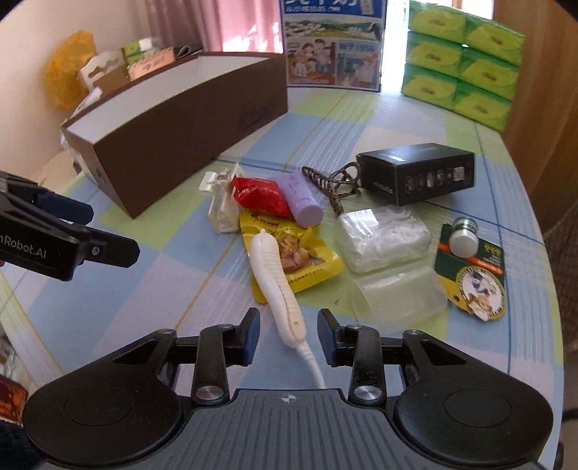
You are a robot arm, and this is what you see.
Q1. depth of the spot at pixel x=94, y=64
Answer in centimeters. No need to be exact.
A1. 90 cm

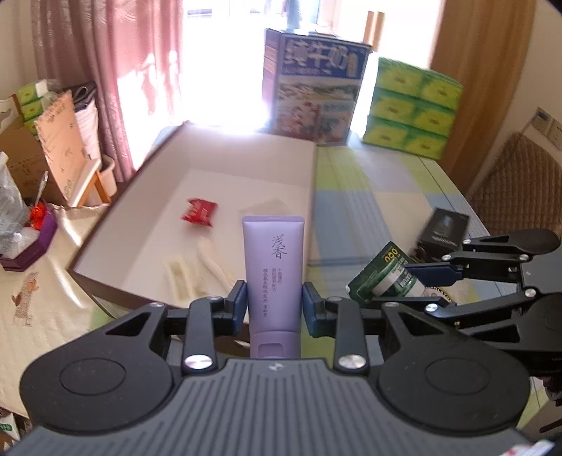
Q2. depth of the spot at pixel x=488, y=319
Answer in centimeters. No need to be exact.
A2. 10 cm

